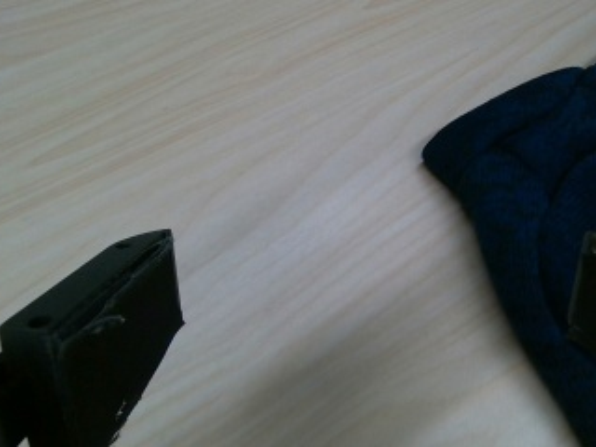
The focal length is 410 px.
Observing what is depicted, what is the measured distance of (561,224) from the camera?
0.13m

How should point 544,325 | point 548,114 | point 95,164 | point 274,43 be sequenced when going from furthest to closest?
point 274,43 > point 95,164 > point 548,114 > point 544,325

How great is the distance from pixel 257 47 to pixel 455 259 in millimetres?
141

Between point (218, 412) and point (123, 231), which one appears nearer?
point (218, 412)

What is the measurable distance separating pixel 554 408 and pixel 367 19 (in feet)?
0.65

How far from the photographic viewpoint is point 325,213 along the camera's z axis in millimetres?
166

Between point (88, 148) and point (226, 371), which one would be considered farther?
point (88, 148)

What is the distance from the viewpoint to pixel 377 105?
0.19m

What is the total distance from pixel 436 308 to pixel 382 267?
0.083ft

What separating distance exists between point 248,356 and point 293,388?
1.9cm

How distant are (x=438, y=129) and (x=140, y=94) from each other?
0.14m

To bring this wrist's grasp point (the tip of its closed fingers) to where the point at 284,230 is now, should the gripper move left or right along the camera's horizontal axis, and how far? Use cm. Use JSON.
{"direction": "left", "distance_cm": 2.6}

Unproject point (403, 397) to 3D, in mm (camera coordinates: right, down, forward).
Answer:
(36, 60, 136)

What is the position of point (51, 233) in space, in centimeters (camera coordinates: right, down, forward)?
(-9.6, 0.4, 16.8)

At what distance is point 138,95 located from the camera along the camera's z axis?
19.5 centimetres

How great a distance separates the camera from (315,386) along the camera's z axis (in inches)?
5.50

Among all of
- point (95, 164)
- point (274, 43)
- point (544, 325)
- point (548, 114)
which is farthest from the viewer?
point (274, 43)

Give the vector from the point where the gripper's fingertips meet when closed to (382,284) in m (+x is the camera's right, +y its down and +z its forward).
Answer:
(0.012, 0.016, 0.041)

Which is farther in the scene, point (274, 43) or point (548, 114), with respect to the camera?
point (274, 43)

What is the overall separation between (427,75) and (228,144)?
4.03 inches

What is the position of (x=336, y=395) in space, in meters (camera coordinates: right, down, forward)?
(0.013, 0.059, 0.138)

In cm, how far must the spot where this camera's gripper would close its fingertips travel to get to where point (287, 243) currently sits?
5.5

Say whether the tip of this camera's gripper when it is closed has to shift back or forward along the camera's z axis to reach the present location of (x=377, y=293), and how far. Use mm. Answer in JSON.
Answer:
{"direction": "forward", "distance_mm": 39}

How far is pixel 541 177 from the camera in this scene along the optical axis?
13.7cm

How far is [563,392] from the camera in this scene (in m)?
0.12

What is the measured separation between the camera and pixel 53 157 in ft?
0.60

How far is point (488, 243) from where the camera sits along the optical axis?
5.49 inches
